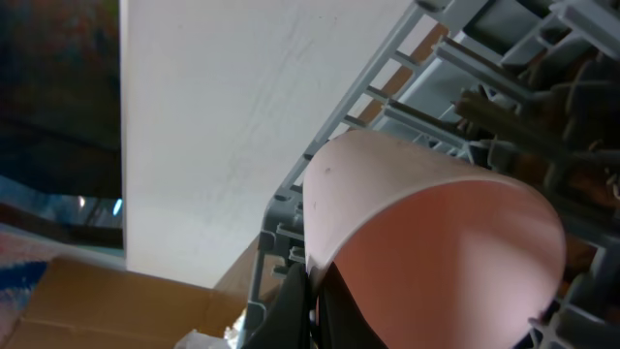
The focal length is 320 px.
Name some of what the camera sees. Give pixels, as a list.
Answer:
- pink cup (425, 223)

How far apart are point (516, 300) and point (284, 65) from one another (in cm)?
40.3

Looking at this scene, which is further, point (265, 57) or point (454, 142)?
point (265, 57)

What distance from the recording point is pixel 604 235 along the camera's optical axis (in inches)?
5.78

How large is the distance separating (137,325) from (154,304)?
86mm

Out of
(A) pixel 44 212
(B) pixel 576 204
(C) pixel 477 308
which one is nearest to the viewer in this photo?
(C) pixel 477 308

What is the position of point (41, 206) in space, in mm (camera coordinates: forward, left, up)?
(1071, 916, -117)

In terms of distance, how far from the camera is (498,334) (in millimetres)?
122

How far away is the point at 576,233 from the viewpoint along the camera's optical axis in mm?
155

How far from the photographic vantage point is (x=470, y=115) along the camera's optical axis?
0.540 ft

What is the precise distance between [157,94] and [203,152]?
0.14 meters

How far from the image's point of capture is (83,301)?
3.726 ft

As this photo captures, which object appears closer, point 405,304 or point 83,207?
point 405,304

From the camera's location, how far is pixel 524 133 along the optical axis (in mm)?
172

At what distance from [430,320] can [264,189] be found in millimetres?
585

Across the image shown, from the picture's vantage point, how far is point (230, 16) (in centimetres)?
39.9

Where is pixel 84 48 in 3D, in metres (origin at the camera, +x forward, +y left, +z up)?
(1.672, 1.195, 0.666)

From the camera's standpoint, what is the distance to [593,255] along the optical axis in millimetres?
155
